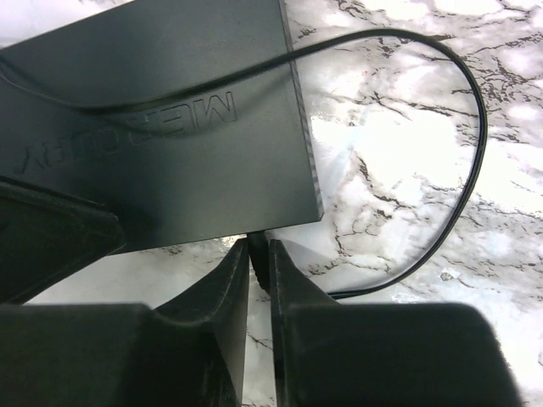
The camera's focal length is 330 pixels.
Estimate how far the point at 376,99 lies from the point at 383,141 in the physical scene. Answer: approx. 1.8 cm
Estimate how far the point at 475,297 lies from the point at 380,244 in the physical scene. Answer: approx. 4.5 cm
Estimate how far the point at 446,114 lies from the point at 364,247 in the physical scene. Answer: approx. 6.5 cm
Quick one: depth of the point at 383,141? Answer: approx. 14.1 cm
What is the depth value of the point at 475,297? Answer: approx. 13.9 cm
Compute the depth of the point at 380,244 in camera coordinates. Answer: approx. 14.5 cm
